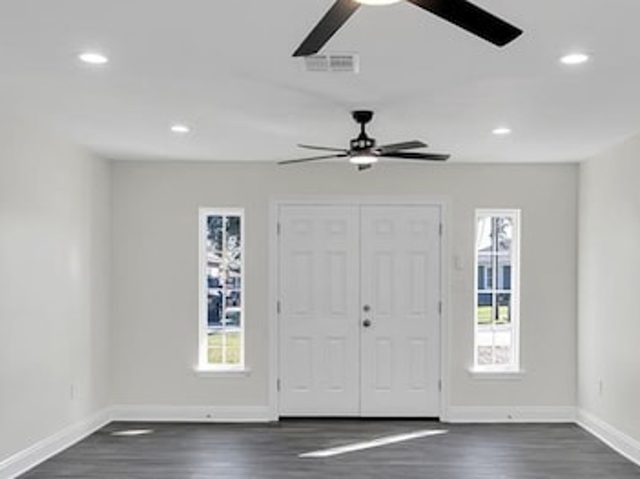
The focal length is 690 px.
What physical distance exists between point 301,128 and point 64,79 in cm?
164

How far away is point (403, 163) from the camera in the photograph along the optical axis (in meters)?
6.41

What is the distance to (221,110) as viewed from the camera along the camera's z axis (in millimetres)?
4481

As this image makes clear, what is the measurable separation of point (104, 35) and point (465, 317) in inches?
168

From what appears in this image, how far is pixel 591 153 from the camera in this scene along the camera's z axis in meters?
5.83

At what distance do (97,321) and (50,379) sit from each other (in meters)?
1.02

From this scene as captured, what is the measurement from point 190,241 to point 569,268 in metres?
3.55

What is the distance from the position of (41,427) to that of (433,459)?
2.86m

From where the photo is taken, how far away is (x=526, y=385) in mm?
6256

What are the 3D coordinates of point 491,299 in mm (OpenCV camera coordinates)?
(1630, 573, 6407)

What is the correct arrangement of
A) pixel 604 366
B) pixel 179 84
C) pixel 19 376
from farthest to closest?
pixel 604 366
pixel 19 376
pixel 179 84

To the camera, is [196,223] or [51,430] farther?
[196,223]

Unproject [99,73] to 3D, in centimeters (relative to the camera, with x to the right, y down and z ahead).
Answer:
(-115, -86, 375)

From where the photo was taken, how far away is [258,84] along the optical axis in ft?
12.8

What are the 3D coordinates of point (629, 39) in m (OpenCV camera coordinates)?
(1.39, -0.89, 3.09)

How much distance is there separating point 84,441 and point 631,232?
15.1ft

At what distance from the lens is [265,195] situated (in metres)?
6.50

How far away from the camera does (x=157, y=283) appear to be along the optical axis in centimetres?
645

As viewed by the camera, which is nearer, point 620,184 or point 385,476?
point 385,476

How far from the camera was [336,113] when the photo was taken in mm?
4546

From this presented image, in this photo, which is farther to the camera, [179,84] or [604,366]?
[604,366]

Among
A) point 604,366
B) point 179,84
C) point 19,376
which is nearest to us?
point 179,84

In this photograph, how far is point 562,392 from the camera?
20.5 feet
